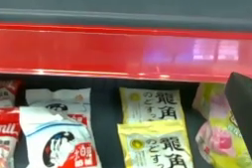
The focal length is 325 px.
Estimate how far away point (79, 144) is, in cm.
53.6
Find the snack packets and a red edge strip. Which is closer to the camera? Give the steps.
Snack packets: pixel (59, 160), depth ≈ 53.3 cm
Red edge strip: pixel (59, 41), depth ≈ 24.4 cm
Comparison: 24.4 < 53.3
Answer: red edge strip
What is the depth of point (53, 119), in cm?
55.4
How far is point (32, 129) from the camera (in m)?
0.545
